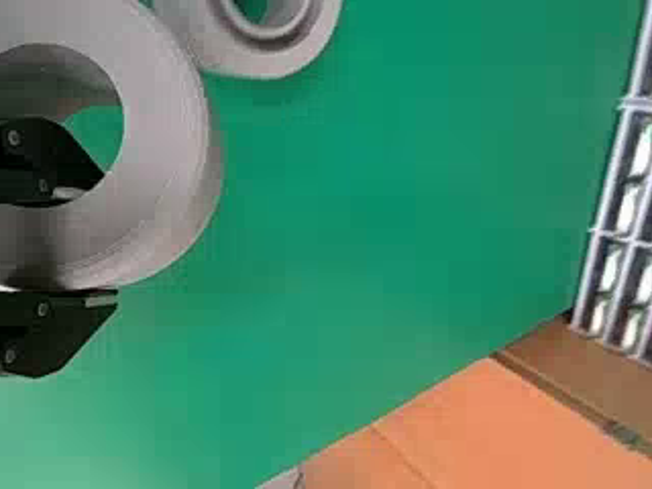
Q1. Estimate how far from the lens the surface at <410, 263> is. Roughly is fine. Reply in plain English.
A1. The surface at <410, 263> sits about 43 cm away.

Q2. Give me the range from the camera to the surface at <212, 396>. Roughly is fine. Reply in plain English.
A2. About 35 cm.

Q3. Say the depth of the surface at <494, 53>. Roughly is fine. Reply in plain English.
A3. Maybe 40 cm.

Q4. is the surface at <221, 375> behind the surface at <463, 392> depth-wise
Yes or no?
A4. No

